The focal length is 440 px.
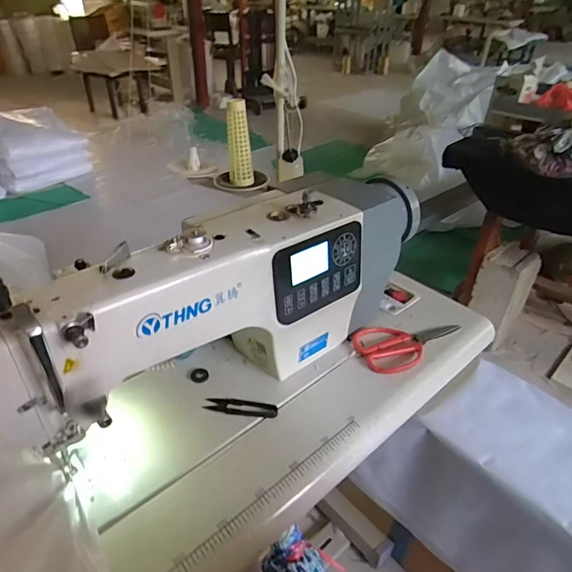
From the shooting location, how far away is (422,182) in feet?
8.630

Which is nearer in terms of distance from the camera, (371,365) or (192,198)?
(371,365)

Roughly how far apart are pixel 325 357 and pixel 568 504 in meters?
0.467

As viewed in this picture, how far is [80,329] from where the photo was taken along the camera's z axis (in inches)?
14.84

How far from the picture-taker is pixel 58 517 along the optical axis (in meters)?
0.444

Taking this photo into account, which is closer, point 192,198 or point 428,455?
point 428,455

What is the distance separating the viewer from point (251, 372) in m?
0.636

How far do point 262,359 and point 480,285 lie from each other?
133.7 centimetres

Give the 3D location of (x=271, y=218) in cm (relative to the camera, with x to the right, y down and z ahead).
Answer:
(-1.9, -8.5, 55.4)

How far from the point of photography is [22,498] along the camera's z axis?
0.461 meters

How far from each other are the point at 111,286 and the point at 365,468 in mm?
820

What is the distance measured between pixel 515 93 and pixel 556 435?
1.252m

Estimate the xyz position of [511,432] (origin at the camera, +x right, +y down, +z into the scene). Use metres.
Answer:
(0.417, 0.271, 0.813)

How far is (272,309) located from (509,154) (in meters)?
1.301

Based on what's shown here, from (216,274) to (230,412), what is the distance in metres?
0.207

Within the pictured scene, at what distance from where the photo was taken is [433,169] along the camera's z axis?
254.6 centimetres

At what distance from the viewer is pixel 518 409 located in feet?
2.835

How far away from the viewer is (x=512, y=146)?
146.4cm

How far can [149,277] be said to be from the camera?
43.5 cm

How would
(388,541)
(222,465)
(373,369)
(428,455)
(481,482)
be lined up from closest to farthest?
(222,465)
(373,369)
(481,482)
(428,455)
(388,541)

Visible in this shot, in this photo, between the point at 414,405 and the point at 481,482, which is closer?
the point at 414,405

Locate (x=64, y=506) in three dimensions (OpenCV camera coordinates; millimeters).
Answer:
(-229, 229, 454)

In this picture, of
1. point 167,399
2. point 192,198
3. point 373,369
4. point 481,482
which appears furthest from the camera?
point 192,198
